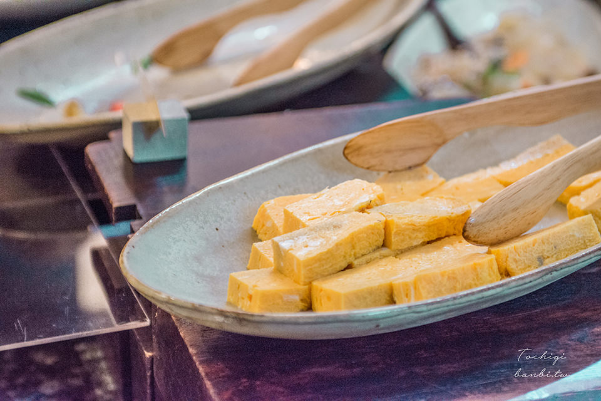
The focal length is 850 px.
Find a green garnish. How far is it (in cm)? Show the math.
Position in the image: (35, 96)
Edges: (17, 89), (56, 104)
Apparent span = sqrt((56 - 17)^2 + (104 - 89)^2) = 42 px
True span: about 3.3 cm
Depth = focal length * true span / apparent span = 850 * 3.3 / 42 = 66.8 cm
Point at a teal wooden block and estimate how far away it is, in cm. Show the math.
Position in the image: (151, 131)
Edges: (123, 133), (187, 129)
Apparent span = sqrt((187 - 123)^2 + (133 - 129)^2) = 64 px
True span: about 4.2 cm
Depth = focal length * true span / apparent span = 850 * 4.2 / 64 = 55.8 cm
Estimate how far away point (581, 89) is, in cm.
53.9
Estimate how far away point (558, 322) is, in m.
0.457
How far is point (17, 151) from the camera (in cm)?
61.3
